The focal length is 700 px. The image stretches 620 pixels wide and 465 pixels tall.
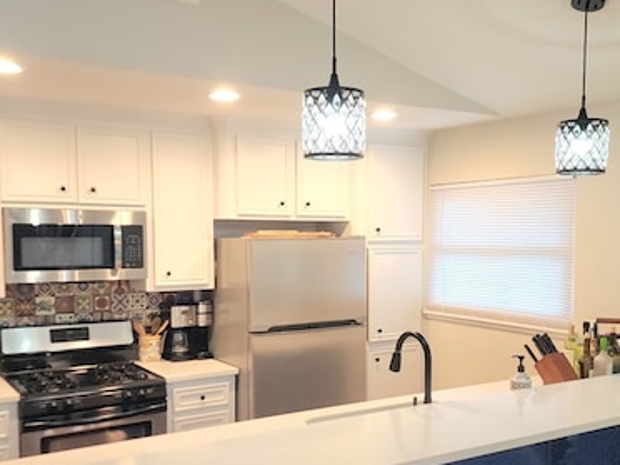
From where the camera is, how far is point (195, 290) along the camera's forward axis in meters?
4.35

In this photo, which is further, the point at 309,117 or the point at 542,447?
the point at 542,447

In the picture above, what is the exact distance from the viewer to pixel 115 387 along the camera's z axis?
3495 millimetres

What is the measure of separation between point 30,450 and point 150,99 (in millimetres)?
1780

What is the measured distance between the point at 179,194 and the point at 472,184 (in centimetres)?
182

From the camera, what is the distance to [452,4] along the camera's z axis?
2962 mm

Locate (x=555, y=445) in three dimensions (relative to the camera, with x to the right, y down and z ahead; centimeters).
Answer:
(93, 81, 256)

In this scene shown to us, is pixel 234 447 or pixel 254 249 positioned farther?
pixel 254 249

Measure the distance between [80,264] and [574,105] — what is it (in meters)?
2.77

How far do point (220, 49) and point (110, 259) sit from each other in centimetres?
138

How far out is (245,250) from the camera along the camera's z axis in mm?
3878

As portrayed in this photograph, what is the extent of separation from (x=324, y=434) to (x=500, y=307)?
7.74 feet

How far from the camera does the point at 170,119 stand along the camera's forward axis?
158 inches

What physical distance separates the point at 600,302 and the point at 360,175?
1657 millimetres

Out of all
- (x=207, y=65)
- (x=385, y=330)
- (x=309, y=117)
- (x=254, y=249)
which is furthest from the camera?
(x=385, y=330)

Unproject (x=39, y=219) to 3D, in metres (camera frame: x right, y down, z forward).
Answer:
(-1.39, -0.06, 3.66)

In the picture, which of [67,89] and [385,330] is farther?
[385,330]

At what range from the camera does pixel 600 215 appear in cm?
364

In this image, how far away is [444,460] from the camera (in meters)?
1.99

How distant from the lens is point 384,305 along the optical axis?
4.57 m

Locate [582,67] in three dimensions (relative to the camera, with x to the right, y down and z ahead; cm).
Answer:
(126, -76, 323)

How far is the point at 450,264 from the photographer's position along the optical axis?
4.66m

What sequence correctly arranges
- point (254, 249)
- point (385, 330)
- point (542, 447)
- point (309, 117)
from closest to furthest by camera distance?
point (309, 117)
point (542, 447)
point (254, 249)
point (385, 330)
